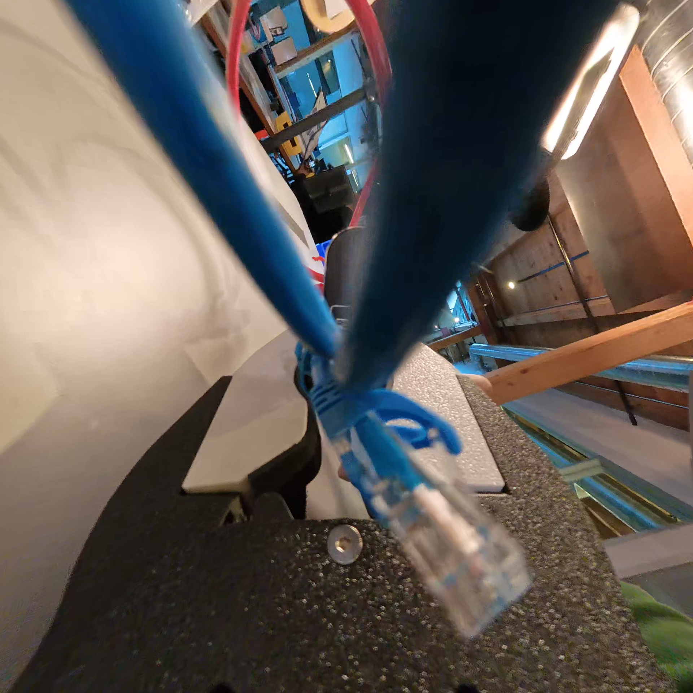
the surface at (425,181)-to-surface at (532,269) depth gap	453.2 cm
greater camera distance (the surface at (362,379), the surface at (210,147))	The surface at (362,379)
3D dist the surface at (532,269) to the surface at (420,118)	551.7 cm
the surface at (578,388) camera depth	427.0 cm
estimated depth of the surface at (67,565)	7.3 cm
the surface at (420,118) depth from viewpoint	2.9 cm
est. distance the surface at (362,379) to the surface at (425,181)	3.9 cm
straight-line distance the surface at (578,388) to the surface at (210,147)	547.8 cm
